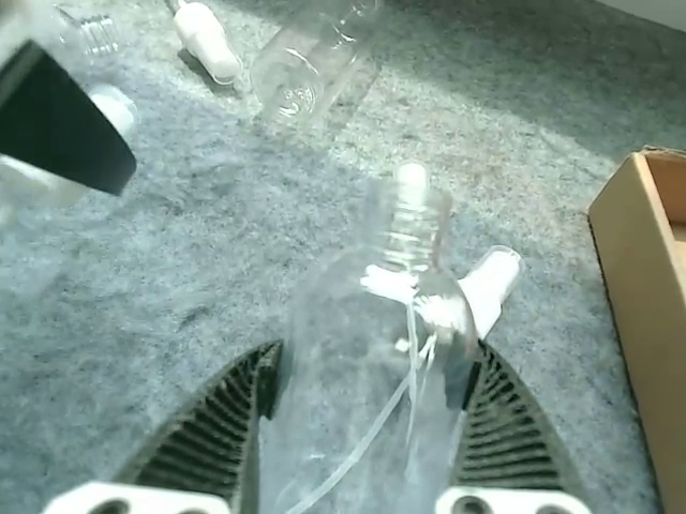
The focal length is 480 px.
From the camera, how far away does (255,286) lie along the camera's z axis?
197 mm

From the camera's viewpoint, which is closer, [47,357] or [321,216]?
[47,357]

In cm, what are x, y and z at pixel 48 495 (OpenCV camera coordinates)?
(-9.5, 7.4, 14.9)

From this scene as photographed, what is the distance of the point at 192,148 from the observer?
23.2cm

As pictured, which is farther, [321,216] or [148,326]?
[321,216]

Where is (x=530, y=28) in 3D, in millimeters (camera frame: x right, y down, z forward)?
(119, -157, 332)

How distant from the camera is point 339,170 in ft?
0.780

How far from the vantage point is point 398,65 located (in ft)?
0.953

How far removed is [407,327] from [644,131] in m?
0.261

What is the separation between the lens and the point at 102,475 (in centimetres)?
15.4

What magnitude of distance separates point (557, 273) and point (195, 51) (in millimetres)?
215

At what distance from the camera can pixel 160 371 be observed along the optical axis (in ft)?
0.571

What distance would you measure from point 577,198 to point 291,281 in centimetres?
15.5

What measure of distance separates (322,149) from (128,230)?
0.098 meters

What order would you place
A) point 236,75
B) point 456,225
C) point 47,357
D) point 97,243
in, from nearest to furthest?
point 47,357 < point 97,243 < point 456,225 < point 236,75

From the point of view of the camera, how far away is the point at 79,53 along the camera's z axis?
0.746 feet

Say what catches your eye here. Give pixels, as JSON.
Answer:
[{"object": "clear held bottle", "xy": [370, 320]}]

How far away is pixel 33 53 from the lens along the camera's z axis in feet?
0.295
